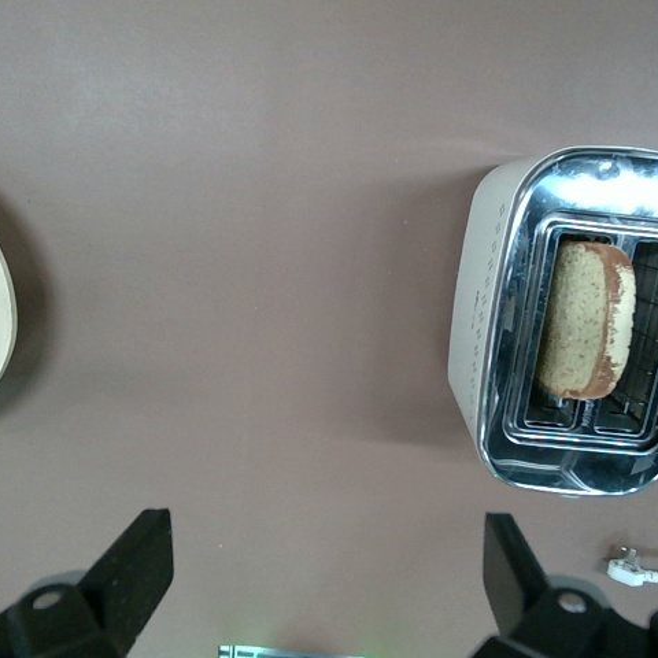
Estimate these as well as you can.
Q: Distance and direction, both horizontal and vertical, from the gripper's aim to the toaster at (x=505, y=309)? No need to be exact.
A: Correction is 11 centimeters to the right and 5 centimeters up.
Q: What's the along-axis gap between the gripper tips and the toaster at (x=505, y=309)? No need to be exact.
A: The toaster at (x=505, y=309): 21 centimeters.
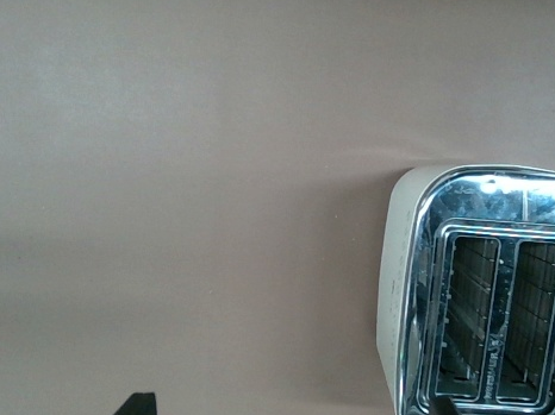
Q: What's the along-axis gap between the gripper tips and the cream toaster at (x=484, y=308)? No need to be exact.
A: The cream toaster at (x=484, y=308): 22 centimeters.
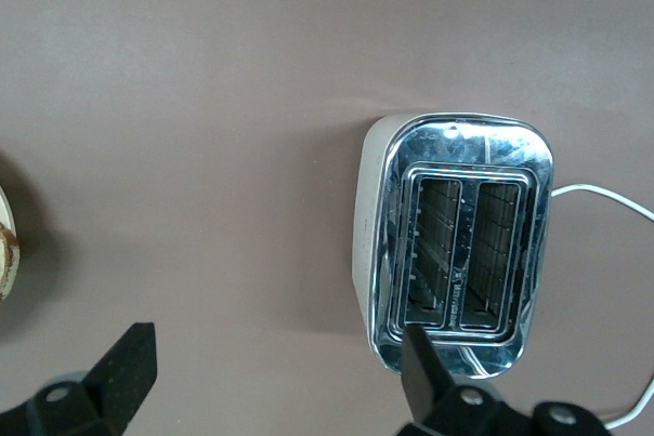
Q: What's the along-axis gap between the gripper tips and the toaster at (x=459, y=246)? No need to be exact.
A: The toaster at (x=459, y=246): 21 centimeters.
